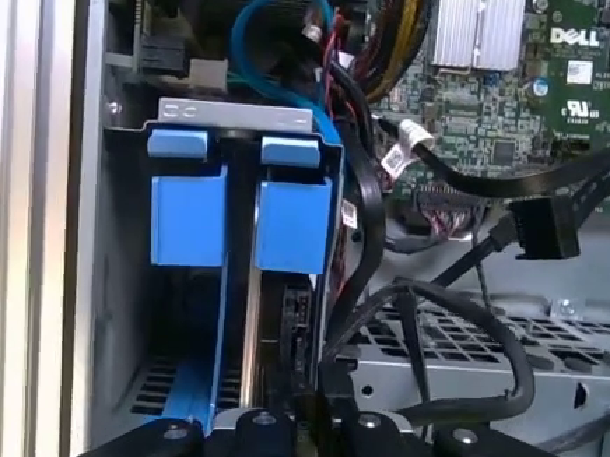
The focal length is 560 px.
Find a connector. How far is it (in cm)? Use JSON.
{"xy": [544, 220], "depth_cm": 12.1}
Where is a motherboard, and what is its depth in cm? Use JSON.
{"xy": [607, 70], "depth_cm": 28.9}
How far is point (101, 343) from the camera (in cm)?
17.4
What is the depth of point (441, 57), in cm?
28.3
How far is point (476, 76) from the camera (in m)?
0.29
